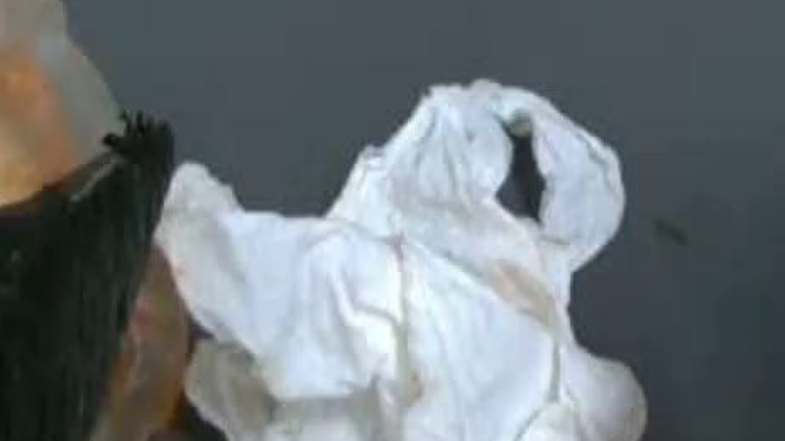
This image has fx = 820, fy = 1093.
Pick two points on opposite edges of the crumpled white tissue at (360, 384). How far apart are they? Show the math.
Actual span: about 8.5 cm
Opposite edges: (185, 389), (635, 377)
Span in the image = sqrt((635 - 185)^2 + (389 - 377)^2) = 450 px
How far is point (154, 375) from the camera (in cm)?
14.0
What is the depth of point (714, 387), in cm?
17.1
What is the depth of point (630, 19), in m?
0.236
